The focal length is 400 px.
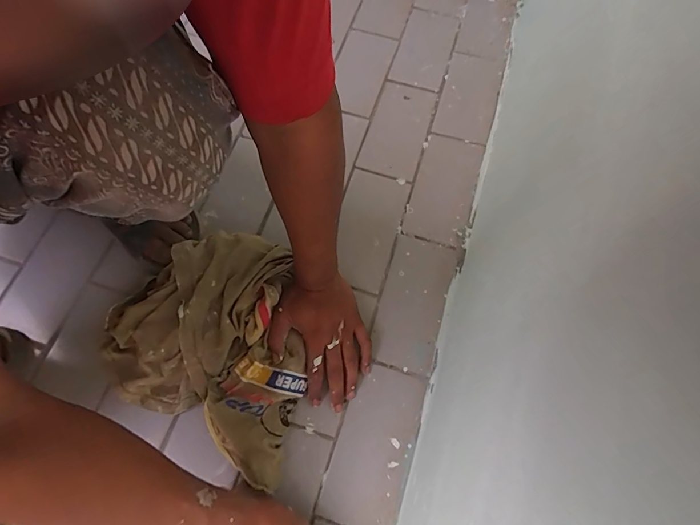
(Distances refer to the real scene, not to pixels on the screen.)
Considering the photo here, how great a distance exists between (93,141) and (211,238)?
13.39 inches

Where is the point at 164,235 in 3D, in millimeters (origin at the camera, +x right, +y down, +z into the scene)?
(-267, -38, 578)

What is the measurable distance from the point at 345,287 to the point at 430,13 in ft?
1.98

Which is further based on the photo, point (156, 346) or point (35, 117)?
point (156, 346)

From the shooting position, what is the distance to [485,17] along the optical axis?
80.8 centimetres

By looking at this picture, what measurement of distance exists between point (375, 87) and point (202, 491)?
663 mm

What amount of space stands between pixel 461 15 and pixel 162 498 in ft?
3.03

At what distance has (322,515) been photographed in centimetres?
48.5

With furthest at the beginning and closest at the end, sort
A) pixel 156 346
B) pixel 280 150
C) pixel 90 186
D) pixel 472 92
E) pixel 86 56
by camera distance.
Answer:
pixel 472 92 > pixel 156 346 > pixel 280 150 > pixel 90 186 > pixel 86 56

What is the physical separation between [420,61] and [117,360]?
0.71 meters

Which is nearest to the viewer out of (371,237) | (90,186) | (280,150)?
(90,186)

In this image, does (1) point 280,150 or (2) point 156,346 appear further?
(2) point 156,346

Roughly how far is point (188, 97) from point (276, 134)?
99mm

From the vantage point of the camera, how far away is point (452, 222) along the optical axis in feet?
2.07

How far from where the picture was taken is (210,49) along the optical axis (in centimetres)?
29.1

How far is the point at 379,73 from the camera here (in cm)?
73.5

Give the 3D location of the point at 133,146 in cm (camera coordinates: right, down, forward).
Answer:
(-13.1, -7.0, 24.3)

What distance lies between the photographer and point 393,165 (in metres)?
0.67

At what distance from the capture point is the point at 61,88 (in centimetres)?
22.0

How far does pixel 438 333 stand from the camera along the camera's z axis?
56.6cm

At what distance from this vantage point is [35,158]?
24.0 cm

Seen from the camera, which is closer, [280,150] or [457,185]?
[280,150]

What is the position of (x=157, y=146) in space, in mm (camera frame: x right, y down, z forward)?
(-122, -74, 254)
